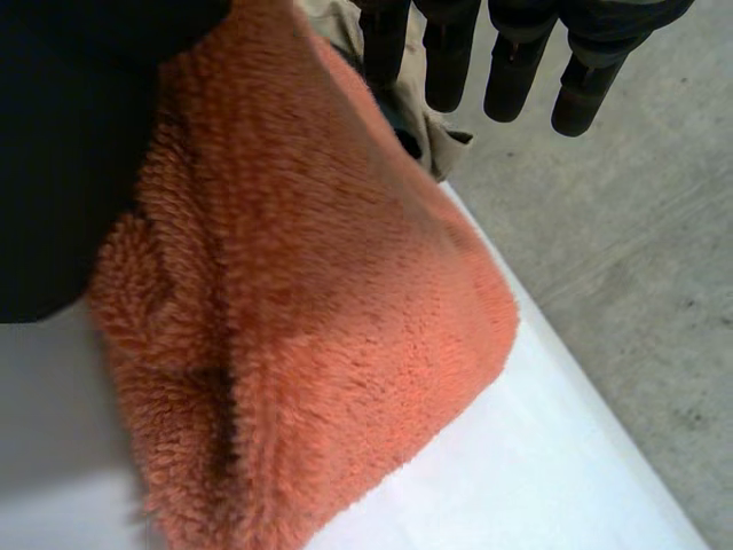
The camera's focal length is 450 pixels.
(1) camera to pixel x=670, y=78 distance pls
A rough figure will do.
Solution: Somewhere near 58 cm.
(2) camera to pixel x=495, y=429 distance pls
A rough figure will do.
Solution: Somewhere near 23 cm.
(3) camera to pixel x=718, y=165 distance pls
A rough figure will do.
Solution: Somewhere near 55 cm.
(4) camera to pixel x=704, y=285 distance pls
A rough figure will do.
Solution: Somewhere near 54 cm.
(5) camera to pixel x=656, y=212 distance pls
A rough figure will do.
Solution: Somewhere near 58 cm.
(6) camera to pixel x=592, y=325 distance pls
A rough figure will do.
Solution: Somewhere near 60 cm.
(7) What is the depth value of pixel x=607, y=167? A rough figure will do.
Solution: About 61 cm.
